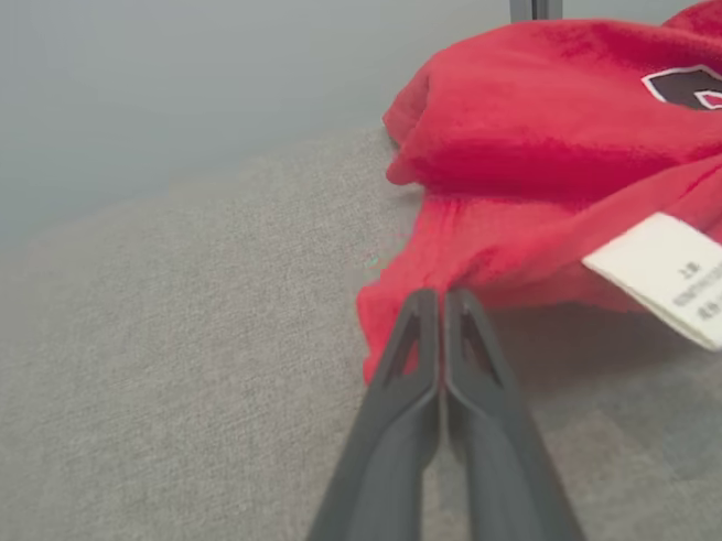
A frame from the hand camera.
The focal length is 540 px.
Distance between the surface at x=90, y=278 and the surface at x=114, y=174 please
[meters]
0.339 m
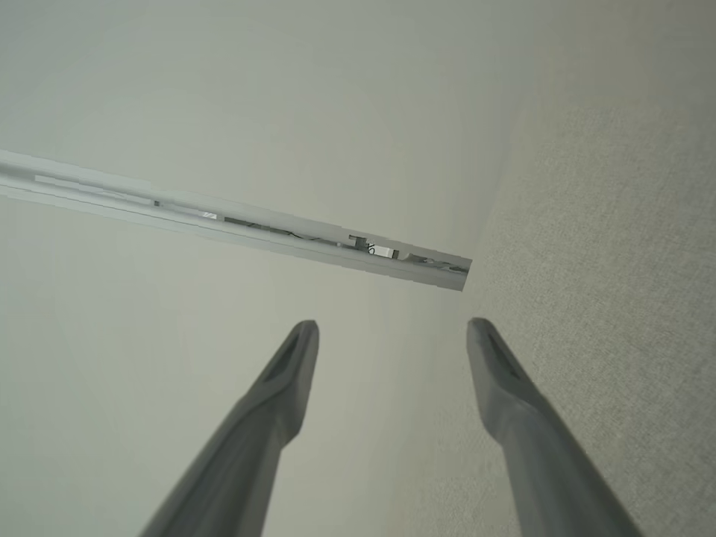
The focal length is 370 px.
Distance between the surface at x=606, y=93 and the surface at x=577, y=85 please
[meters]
0.059 m
